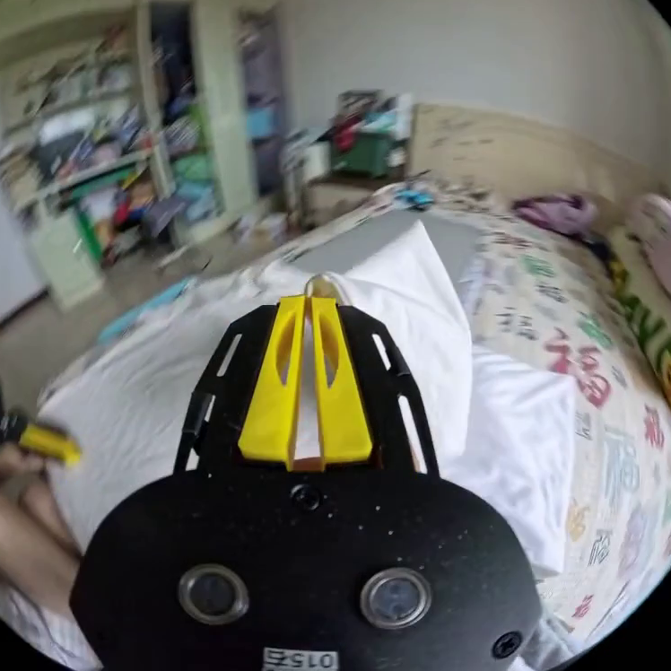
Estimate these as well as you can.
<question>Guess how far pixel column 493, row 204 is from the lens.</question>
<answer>About 1.22 metres.</answer>
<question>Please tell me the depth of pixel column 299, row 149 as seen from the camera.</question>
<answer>About 1.58 metres.</answer>
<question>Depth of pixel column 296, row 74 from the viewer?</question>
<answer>About 1.57 metres.</answer>
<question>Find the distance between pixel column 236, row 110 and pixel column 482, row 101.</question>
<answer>About 2.07 metres.</answer>
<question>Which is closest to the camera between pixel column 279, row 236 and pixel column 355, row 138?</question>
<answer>Pixel column 355, row 138.</answer>
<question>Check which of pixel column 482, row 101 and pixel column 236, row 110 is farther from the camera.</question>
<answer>Pixel column 236, row 110.</answer>
